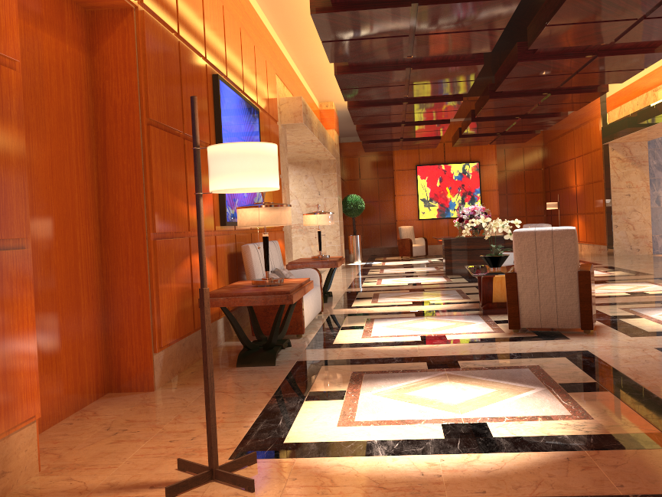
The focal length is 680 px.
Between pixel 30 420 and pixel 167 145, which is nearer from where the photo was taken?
pixel 30 420

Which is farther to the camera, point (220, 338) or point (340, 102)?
point (340, 102)

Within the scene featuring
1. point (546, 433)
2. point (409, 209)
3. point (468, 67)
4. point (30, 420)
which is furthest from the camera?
point (409, 209)

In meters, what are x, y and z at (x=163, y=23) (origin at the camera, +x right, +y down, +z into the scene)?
(-1.28, -1.72, 5.17)

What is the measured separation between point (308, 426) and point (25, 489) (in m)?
1.39

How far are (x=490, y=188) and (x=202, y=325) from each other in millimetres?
19184

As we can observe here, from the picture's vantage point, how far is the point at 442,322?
23.4 feet

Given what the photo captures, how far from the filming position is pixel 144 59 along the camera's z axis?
4.71 metres

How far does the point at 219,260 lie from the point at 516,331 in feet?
9.34

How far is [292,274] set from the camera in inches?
315

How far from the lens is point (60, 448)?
3.55 metres

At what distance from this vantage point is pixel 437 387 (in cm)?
437

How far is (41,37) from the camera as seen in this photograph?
13.2 ft

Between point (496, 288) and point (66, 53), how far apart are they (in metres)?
5.03

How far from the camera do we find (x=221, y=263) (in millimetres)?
6497

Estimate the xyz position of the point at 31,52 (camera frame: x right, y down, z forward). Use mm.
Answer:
(-1722, -1128, 3909)

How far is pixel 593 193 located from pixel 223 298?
14.7m

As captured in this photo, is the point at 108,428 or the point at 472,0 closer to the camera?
the point at 108,428

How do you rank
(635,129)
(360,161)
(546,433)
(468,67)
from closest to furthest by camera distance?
(546,433)
(468,67)
(635,129)
(360,161)

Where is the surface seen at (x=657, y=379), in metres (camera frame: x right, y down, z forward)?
(2.06, 0.83, 4.27)

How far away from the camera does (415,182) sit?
70.1ft

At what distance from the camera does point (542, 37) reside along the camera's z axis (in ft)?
27.4

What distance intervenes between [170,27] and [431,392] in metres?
3.40
